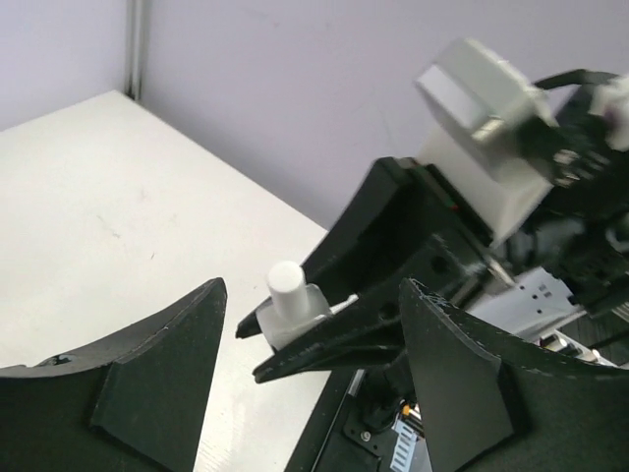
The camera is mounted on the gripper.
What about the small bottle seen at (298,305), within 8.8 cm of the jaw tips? yes
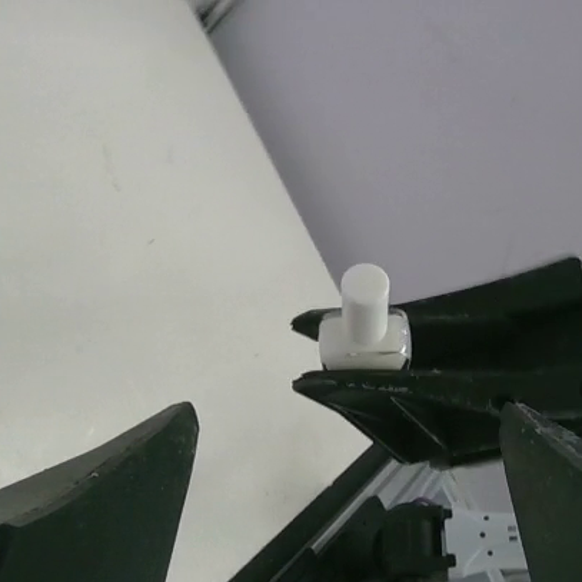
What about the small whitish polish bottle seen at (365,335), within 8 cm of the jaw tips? yes
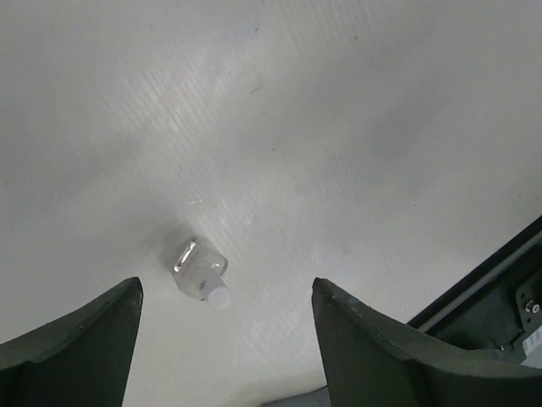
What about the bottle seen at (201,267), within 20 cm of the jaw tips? yes
